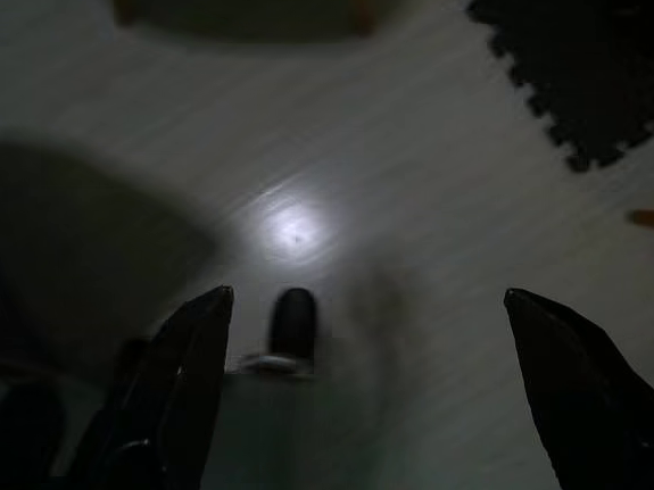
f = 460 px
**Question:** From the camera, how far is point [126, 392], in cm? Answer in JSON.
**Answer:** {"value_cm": 7.4}

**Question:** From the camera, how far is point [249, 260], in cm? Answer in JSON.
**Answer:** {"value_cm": 65.0}

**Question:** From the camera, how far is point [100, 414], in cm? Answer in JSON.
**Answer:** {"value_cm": 7.2}

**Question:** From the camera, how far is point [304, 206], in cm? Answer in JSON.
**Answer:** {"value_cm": 65.0}

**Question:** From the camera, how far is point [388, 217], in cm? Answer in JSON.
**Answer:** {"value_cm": 64.2}

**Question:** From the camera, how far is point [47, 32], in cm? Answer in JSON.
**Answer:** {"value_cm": 76.8}

